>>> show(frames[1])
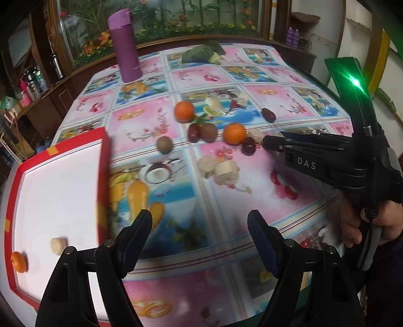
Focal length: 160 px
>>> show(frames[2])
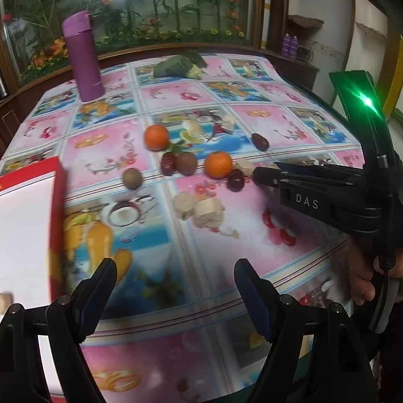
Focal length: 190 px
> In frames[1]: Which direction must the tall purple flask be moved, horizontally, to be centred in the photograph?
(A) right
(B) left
(A) right
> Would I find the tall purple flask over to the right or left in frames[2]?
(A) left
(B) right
(A) left
